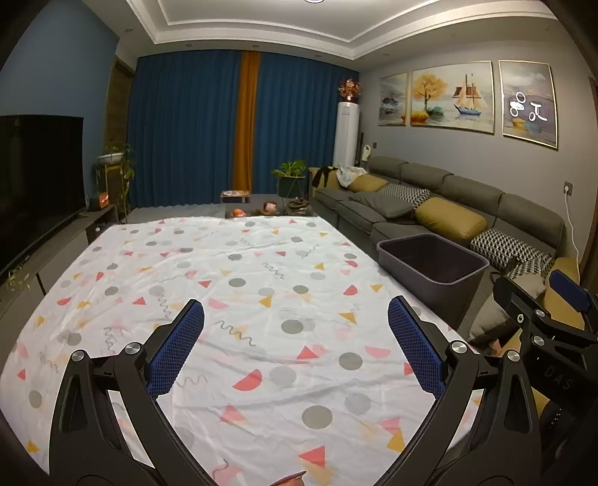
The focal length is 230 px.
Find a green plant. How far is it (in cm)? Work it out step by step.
Position in the image: (289, 169)
Edge pixels: (277, 168), (305, 168)
Span in pixels = 305 - 277 = 28 px
Physical span: about 20.4 cm
Distance from the camera = focal length * physical span / span in pixels = 230 * 20.4 / 28 = 167.6 cm
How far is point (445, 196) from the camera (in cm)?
181.7
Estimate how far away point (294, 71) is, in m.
2.857
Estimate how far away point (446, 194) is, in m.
1.798
